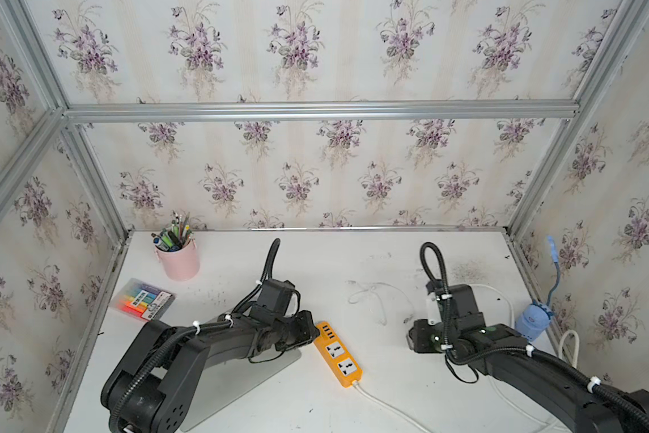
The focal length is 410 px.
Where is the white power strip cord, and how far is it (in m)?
(360, 404), 0.897 m
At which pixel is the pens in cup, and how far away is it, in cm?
(179, 234), 104.9 cm
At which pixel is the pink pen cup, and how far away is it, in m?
(183, 264), 1.043 m
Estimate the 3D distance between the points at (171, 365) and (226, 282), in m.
0.590
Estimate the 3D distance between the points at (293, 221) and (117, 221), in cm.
50.6
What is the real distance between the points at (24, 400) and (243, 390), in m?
0.438
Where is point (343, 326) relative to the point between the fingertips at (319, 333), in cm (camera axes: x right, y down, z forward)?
5.9, -1.2, 3.8
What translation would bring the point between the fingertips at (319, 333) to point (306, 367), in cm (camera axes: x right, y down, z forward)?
-2.9, 7.4, -1.3
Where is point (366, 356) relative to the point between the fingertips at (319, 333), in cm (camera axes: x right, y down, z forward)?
10.8, 5.1, -0.4
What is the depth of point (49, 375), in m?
0.921
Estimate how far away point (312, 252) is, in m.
1.195
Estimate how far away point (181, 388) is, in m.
0.502
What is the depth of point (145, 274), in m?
1.106
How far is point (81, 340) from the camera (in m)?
1.035
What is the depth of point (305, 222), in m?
1.236
